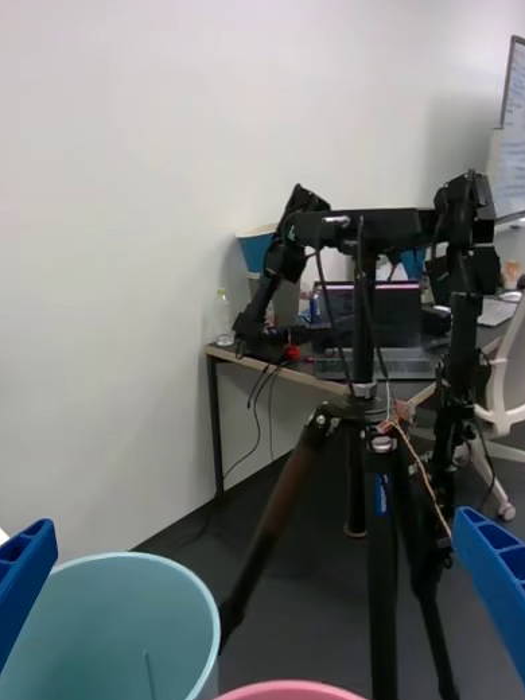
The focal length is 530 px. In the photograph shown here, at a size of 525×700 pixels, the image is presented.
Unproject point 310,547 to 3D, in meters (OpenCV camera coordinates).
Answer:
(0.174, 0.719, 1.892)

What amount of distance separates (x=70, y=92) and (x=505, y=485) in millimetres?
2153

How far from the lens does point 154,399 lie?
1.798 metres

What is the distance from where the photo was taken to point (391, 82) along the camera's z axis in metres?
2.408

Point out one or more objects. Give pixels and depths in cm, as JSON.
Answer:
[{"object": "tripod", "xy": [366, 483], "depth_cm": 76.3}]

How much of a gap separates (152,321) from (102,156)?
51.1 centimetres

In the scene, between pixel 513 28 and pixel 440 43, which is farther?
pixel 513 28

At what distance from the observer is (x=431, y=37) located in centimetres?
257.5

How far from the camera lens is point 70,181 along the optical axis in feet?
4.677

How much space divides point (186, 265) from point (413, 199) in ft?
5.010

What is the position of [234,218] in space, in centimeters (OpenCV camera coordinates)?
(-9.8, -46.0, 188.8)

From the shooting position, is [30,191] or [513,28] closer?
[30,191]

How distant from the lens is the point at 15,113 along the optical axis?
128.7 cm

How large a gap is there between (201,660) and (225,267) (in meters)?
1.615

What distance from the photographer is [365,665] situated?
1417 mm

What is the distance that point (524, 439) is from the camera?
2592 millimetres

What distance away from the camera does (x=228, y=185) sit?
6.014 feet

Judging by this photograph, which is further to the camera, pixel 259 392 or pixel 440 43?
pixel 440 43
